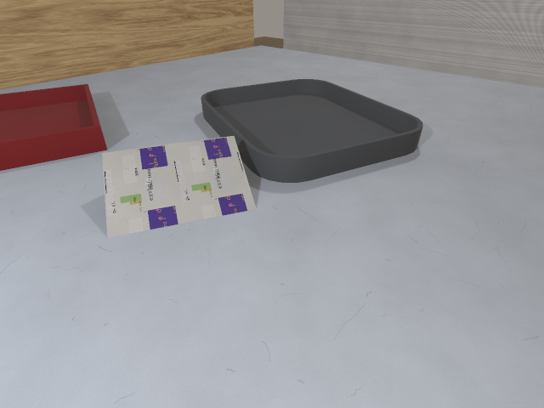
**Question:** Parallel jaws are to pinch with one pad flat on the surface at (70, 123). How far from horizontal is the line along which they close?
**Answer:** about 90 deg

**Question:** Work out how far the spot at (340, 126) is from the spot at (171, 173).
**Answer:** about 21.8 cm

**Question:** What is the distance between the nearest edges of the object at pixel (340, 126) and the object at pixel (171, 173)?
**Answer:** about 1.1 cm

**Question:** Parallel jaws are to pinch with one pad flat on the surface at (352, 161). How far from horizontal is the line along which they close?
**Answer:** about 0 deg

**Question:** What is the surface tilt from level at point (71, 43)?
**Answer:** about 90 deg

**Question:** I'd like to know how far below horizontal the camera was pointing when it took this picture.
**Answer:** about 35 deg

